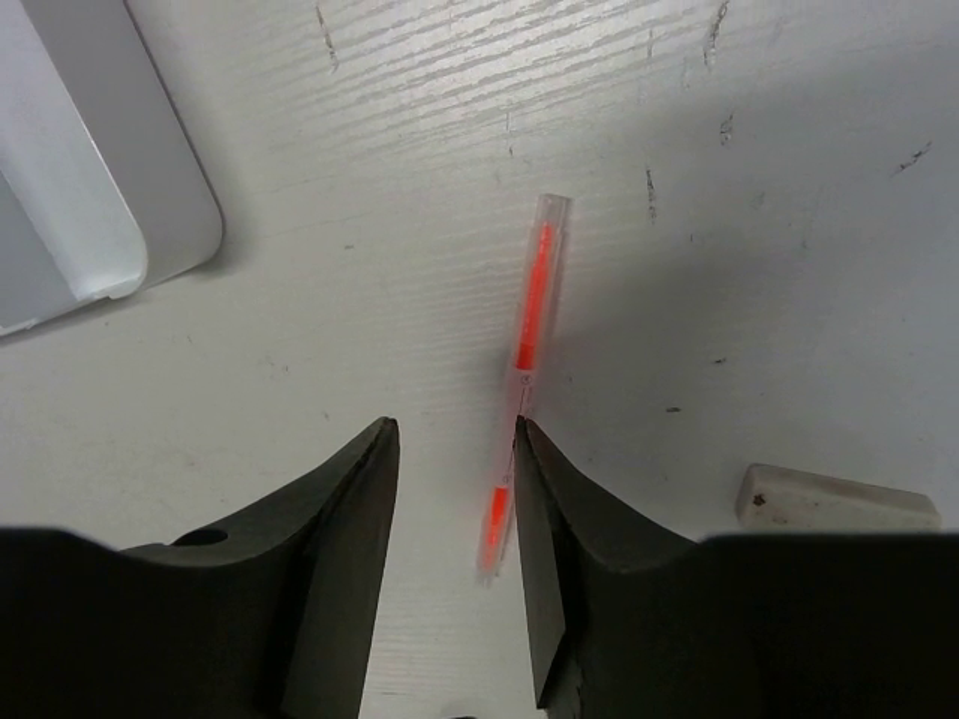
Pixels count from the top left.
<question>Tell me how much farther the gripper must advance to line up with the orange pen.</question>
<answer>4.9 centimeters</answer>
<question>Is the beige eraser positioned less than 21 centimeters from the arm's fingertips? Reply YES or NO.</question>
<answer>YES</answer>
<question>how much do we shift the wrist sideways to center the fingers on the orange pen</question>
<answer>2.1 centimeters right</answer>
